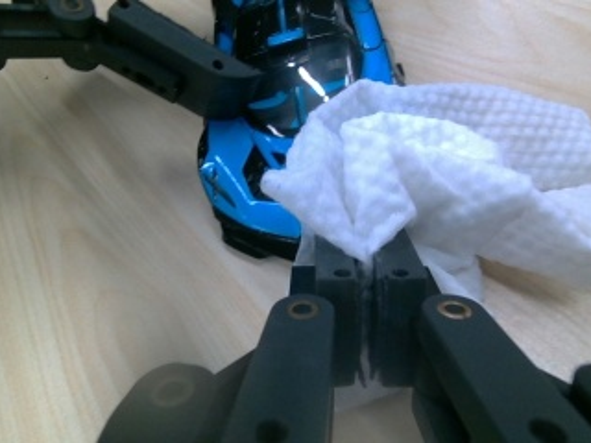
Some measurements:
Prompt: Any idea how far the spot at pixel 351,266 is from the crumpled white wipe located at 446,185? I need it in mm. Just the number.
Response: 26

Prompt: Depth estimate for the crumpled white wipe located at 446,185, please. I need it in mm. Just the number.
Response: 79

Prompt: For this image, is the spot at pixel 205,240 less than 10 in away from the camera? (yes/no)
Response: yes

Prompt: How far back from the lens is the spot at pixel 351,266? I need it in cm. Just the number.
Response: 7.5

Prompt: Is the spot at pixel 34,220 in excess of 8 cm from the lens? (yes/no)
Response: yes

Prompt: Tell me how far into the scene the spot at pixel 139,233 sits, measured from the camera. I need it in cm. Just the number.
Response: 15.1

